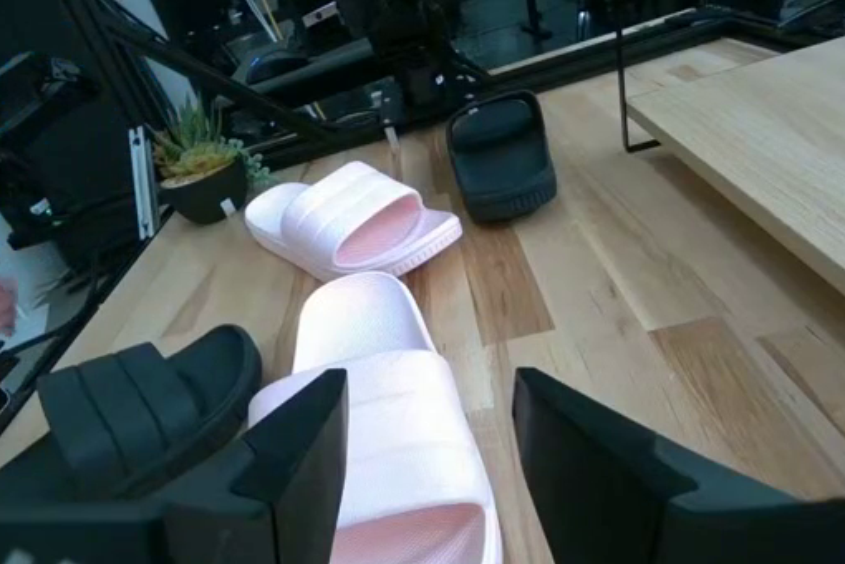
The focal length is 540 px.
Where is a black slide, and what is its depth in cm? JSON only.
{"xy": [496, 130], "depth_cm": 53.0}
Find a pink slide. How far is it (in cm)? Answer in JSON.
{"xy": [345, 224], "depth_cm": 40.5}
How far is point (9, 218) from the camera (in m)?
0.764
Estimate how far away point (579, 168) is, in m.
0.471
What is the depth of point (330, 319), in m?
0.332
